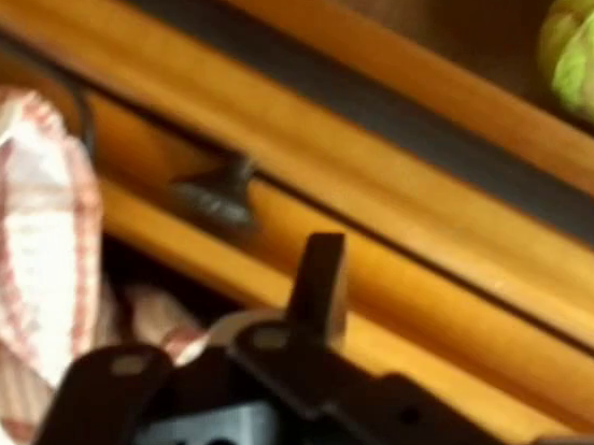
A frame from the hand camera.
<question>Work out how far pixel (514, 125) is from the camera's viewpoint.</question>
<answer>26.6 centimeters</answer>
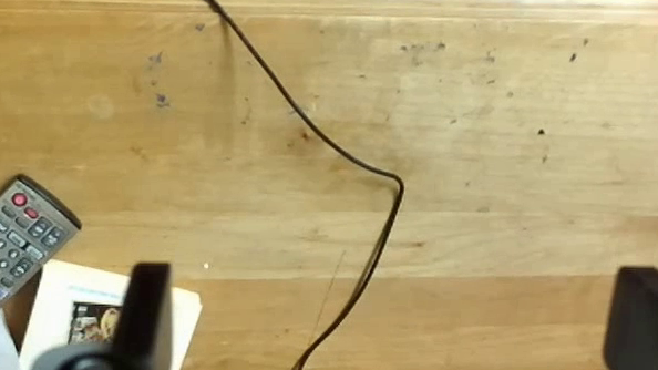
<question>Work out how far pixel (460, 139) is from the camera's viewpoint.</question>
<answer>52.4 centimeters</answer>
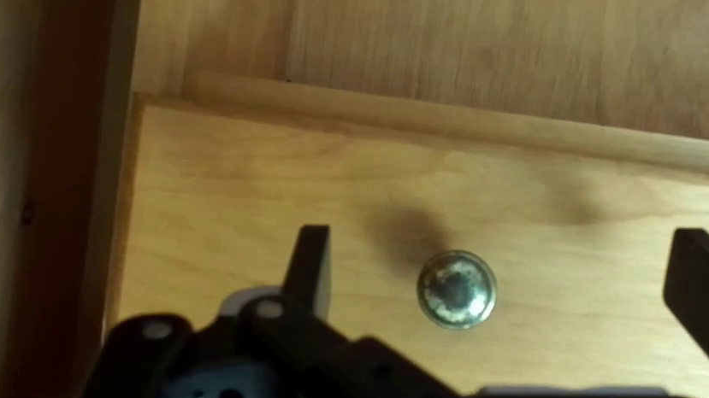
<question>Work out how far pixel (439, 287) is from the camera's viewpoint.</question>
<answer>16.4 centimeters</answer>
